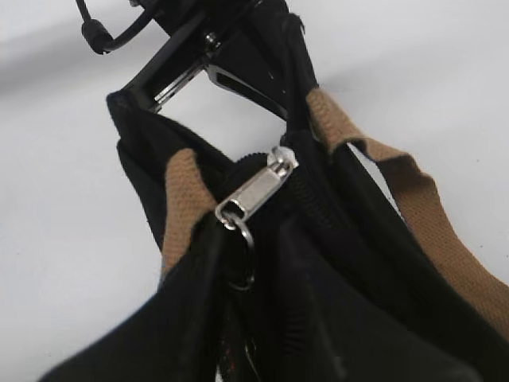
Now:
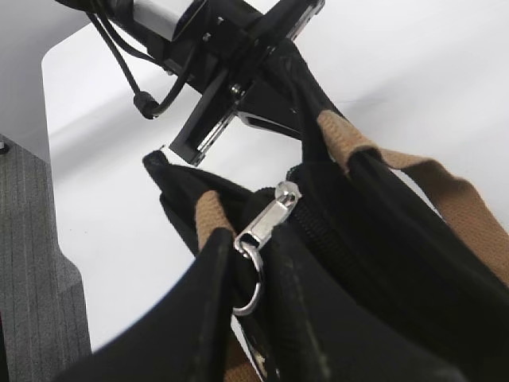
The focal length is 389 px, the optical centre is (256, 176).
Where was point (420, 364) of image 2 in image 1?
on the gripper
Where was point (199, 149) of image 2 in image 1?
[156, 99]
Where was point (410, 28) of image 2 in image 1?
[384, 18]
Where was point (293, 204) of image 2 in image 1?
[286, 173]
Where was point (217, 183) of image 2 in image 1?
[193, 141]
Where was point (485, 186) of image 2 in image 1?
hidden
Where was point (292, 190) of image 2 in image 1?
[287, 158]
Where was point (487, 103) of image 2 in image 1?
[444, 108]
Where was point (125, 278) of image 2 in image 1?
[39, 232]
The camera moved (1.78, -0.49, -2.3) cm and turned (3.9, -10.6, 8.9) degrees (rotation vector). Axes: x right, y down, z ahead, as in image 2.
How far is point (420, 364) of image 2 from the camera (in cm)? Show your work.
Match in image 1: it moves with the camera, so can't triangulate
Depth by eye: about 5.8 cm
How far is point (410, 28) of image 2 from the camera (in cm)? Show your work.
Match in image 1: (384, 18)
Lens distortion: small
Corrected for the turn = (384, 18) rotated by (-3.9, 10.6, -8.9) degrees = (438, 13)
Disparity in x = 438 - 410 = 28 px
Pixels from centre = 438 - 256 = 182 px
Depth = (focal length * move right - pixels from centre * move ahead) / disparity = (389 * 1.78 - 182 * (-2.3)) / 28 = (692.42 - (-418.6)) / 28 = 1111.02 / 28 = 39.7 cm
